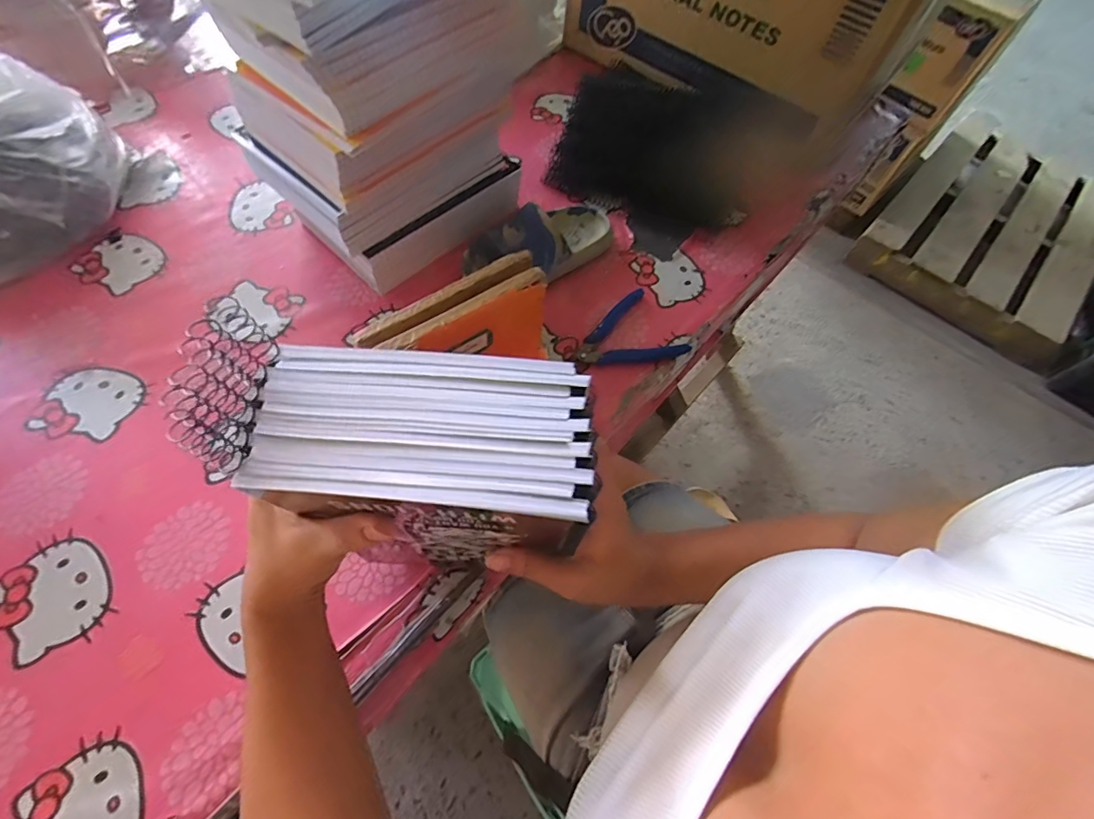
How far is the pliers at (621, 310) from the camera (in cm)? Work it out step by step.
Edges: (573, 356), (643, 296)
Physical size parallel to the image plane ≈ 9.3 cm
Apparent size = √((643 − 573)² + (356 − 296)²) = 92 px
Focal length ≈ 500 px
Distance from the camera = focal length × physical size / apparent size = 500 × 9.3 / 92 = 50.5 cm
